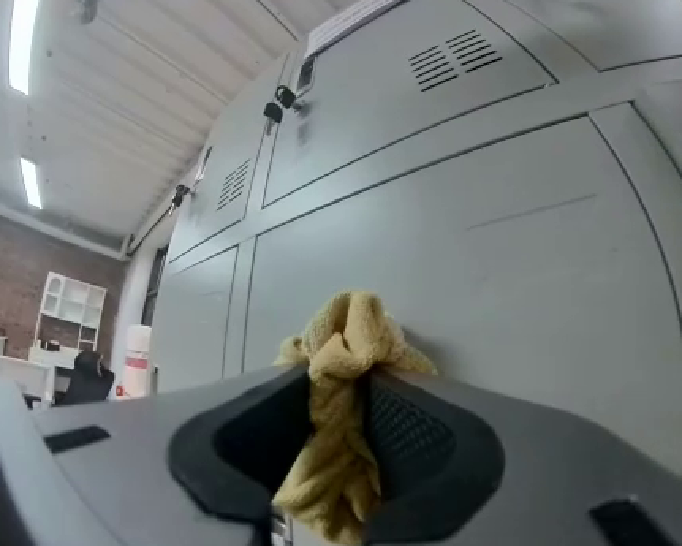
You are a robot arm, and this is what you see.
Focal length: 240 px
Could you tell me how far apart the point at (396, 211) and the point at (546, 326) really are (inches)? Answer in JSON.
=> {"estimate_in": 3.8}
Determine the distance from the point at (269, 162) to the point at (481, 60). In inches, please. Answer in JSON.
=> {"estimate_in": 9.0}
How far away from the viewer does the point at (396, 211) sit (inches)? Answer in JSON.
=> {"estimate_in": 5.4}
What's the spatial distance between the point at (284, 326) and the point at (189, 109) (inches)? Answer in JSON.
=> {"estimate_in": 83.4}
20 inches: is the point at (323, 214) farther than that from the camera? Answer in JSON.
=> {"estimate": false}
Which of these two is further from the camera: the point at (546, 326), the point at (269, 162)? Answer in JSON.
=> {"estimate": "point at (269, 162)"}
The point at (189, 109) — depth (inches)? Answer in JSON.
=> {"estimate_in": 55.8}
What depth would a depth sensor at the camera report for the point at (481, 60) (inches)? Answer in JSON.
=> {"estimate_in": 4.8}
